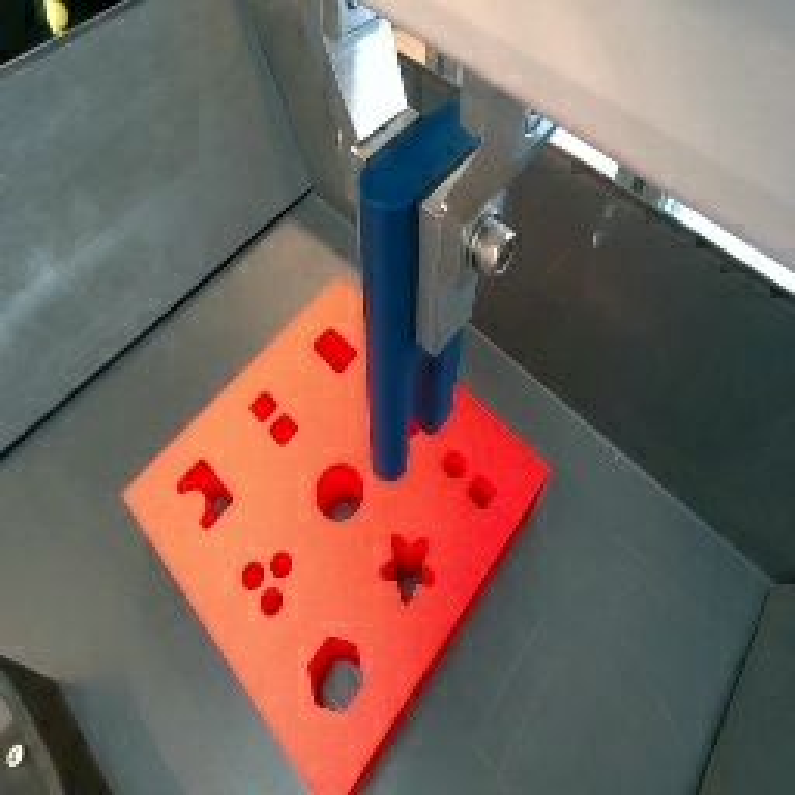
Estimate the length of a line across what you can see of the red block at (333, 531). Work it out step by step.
Actual span: about 22.8 cm
Edges: (208, 406), (445, 643)
Span in pixels = sqrt((445 - 208)^2 + (643 - 406)^2) = 335 px
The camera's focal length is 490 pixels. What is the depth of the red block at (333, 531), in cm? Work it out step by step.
Depth = focal length * actual span / span in pixels = 490 * 22.8 / 335 = 33.3 cm
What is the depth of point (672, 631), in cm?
36.0
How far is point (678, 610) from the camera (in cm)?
36.7
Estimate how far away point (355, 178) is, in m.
0.13
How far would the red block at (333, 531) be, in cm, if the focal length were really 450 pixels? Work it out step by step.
Depth = focal length * actual span / span in pixels = 450 * 22.8 / 335 = 30.6 cm
